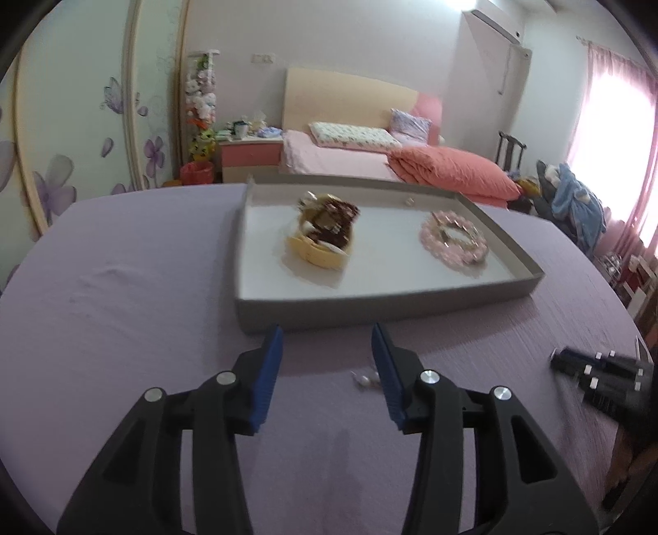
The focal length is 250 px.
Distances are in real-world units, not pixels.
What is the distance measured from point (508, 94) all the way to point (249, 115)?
2.98 meters

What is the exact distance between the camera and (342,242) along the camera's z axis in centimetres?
22.8

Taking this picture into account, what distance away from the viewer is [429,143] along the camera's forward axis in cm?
212.5

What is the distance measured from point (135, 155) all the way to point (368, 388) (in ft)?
5.03

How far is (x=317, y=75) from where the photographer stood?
5.262 ft

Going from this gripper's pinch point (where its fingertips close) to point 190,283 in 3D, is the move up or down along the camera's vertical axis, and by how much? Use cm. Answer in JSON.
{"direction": "up", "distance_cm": 2.2}

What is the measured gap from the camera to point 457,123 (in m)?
2.13

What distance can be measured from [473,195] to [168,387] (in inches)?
57.73

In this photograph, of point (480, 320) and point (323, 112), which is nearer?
point (480, 320)

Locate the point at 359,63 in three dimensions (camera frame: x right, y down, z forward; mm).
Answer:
(266, -1747, 1624)

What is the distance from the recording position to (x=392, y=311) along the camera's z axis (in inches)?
7.04

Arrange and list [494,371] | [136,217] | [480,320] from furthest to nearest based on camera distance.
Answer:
[136,217] > [480,320] > [494,371]

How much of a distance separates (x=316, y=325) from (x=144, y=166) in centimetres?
160.6

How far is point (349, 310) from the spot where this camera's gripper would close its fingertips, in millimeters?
38

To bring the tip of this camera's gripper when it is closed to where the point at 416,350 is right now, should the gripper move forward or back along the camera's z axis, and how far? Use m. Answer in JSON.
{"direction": "forward", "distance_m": 0.043}

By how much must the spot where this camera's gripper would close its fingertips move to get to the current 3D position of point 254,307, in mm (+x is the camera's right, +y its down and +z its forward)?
(-44, -12, 16)

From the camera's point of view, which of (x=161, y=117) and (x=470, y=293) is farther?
(x=161, y=117)

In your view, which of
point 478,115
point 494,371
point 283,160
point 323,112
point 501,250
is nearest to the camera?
point 494,371

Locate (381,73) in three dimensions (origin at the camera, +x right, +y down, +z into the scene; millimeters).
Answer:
(466, -1723, 1701)

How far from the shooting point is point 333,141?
5.291ft

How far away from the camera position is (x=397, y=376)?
80mm

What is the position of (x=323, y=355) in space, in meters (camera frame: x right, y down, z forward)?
(-0.003, 0.058, 0.162)

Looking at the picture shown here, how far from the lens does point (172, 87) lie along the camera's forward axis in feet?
4.21

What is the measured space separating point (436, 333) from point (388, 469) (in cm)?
11.5

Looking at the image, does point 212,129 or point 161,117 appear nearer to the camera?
point 161,117

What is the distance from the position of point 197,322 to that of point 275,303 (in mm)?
68

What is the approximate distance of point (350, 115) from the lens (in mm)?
1875
